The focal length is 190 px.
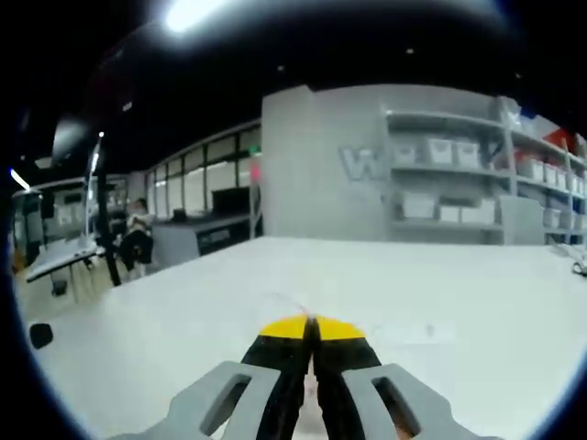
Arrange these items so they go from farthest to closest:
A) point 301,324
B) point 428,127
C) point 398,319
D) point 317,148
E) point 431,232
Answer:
point 317,148 → point 431,232 → point 428,127 → point 398,319 → point 301,324

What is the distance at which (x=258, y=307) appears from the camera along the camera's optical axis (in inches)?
14.03

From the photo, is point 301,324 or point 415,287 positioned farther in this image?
point 415,287

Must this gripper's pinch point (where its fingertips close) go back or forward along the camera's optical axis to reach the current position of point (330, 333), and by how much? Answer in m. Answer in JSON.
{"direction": "back", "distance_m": 0.041}

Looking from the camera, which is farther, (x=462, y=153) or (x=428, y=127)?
(x=428, y=127)

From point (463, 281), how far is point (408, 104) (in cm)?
264.8

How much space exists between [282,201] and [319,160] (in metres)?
0.775

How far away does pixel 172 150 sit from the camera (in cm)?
381.0

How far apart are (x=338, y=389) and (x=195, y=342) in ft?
0.947

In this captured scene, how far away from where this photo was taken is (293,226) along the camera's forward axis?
9.058 feet

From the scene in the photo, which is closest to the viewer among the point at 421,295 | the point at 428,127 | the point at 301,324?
the point at 301,324

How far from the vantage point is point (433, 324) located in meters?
0.252

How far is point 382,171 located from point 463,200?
1.196 m

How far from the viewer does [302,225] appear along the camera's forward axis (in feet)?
8.959

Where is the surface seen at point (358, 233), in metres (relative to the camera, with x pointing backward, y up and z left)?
(-2.549, -0.085, -0.697)

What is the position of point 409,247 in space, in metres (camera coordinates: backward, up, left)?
(-0.736, -0.088, -0.436)

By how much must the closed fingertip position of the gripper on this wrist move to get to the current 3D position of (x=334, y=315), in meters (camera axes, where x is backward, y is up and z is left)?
(-0.199, -0.107, -0.040)

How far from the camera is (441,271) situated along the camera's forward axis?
0.459 meters

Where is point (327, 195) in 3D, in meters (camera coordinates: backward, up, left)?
(-2.598, 0.424, -0.293)

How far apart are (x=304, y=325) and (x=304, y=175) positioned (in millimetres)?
2603

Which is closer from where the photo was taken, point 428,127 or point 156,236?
point 428,127

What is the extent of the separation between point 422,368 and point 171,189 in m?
5.598

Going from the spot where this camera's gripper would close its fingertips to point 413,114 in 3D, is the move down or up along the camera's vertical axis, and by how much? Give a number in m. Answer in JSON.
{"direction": "up", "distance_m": 1.197}

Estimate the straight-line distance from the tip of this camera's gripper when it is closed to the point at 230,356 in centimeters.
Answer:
19.5

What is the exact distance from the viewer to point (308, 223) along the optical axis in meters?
2.714

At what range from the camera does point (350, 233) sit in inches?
101.62

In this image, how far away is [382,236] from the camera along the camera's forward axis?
96.42 inches
